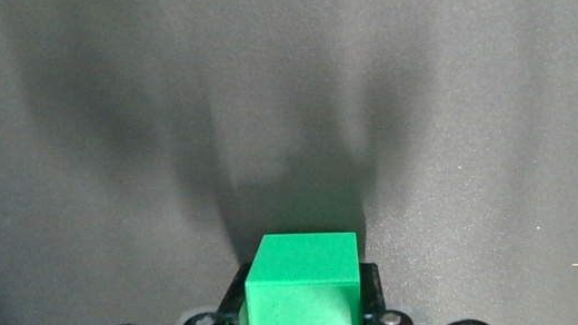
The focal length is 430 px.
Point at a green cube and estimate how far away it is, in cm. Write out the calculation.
Position in the image: (302, 286)
Opposite edges: (248, 308), (359, 304)
Size in pixels = √((359 - 248)² + (308 - 304)²) = 111 px
Physical size ≈ 3.4 cm
Distance from the camera = focal length × physical size / size in pixels = 430 × 3.4 / 111 = 13.2 cm
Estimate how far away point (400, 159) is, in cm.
15.4
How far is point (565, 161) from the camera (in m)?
0.154
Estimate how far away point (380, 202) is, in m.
0.160
